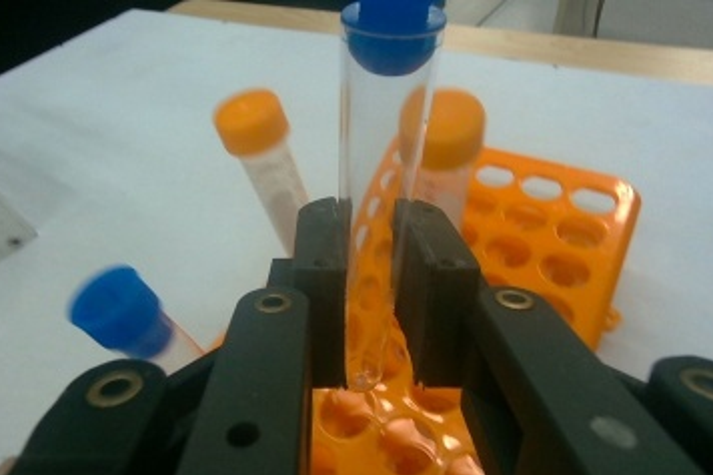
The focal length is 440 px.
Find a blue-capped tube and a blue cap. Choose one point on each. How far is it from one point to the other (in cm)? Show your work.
Blue-capped tube: pixel (391, 27), depth: about 5.2 cm
Blue cap: pixel (117, 313), depth: about 8.9 cm
Gap across the image: about 6.6 cm
Depth gap = 8.9 - 5.2 = 3.7 cm
Total distance = sqrt(gap across the image^2 + depth gap^2) = sqrt(6.6^2 + 3.7^2) = 7.6 cm
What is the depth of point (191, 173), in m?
0.339
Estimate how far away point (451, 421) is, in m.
0.141
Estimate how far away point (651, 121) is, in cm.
29.8
